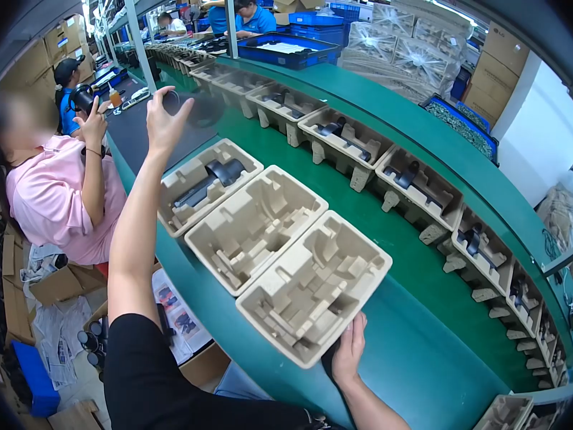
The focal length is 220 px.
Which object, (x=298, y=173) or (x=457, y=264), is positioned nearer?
(x=457, y=264)

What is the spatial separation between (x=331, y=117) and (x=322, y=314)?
512 millimetres

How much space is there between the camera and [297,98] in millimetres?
616

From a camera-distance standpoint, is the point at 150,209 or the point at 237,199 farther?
the point at 237,199

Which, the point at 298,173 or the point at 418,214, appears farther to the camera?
the point at 298,173

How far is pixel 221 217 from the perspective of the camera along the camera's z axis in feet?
1.220

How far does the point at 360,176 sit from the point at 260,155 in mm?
310

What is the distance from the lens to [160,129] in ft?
0.962

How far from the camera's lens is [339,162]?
1.831 ft

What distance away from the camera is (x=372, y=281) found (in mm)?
312

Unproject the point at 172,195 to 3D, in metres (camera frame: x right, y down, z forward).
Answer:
(-0.263, -0.047, 0.456)

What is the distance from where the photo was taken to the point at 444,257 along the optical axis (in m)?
0.444

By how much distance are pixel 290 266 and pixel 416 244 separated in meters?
0.356

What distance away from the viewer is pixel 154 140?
29.1 cm

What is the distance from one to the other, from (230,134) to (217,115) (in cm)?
10.8

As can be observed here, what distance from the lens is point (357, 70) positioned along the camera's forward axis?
5.121 feet

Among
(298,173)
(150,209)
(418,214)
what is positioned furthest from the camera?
(298,173)

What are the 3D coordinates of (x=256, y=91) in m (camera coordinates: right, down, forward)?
(-0.097, -0.395, 0.619)

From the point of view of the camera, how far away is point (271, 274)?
317 mm

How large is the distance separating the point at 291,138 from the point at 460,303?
646 millimetres

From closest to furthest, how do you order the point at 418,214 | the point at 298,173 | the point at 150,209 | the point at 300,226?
the point at 150,209, the point at 300,226, the point at 418,214, the point at 298,173

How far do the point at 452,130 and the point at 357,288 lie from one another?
894 millimetres

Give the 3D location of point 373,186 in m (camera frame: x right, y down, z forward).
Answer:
(0.233, -0.076, 0.552)
